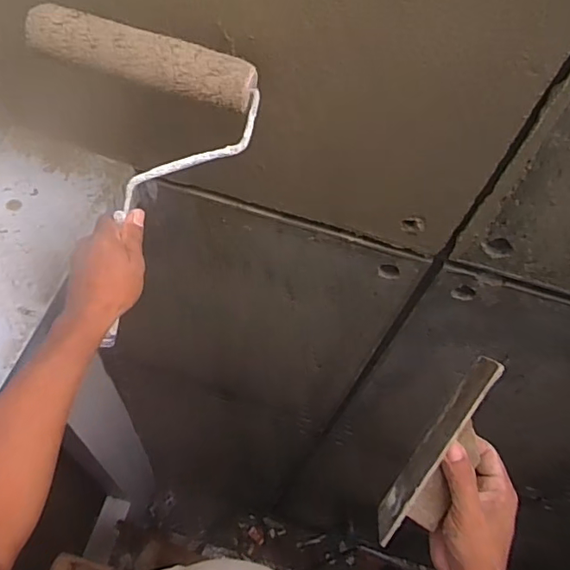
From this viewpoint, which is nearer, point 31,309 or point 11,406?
point 11,406

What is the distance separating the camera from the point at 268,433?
263.9 cm

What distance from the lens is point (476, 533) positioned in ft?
1.410

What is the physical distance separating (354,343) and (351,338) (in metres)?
0.016

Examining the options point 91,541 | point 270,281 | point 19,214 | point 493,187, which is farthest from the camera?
point 91,541

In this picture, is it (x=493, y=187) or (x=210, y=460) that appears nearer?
(x=493, y=187)

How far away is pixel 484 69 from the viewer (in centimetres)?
49.9

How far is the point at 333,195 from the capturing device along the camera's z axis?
691mm

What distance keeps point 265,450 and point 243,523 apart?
1.329 ft

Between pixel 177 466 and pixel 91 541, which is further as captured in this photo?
pixel 177 466

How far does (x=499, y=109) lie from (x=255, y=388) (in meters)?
0.948

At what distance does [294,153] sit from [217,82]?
162 millimetres

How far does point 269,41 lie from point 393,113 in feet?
0.503

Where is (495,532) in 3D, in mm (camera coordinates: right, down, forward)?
(174, 205, 434)

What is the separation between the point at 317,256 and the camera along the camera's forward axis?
0.801 metres

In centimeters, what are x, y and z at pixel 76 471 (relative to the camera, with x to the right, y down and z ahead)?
(-81.5, 73.0, 204.4)

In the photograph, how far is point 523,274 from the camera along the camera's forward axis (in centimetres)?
71.0

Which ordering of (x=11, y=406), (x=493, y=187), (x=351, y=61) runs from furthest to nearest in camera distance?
(x=493, y=187) > (x=351, y=61) > (x=11, y=406)

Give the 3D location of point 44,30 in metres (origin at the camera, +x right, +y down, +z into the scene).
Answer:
(-0.235, -0.248, 0.511)

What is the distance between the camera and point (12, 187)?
0.686 meters

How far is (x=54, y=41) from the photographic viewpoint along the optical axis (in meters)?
0.510

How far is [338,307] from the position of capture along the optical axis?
36.32 inches

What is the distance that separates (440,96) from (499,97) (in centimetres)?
5.8
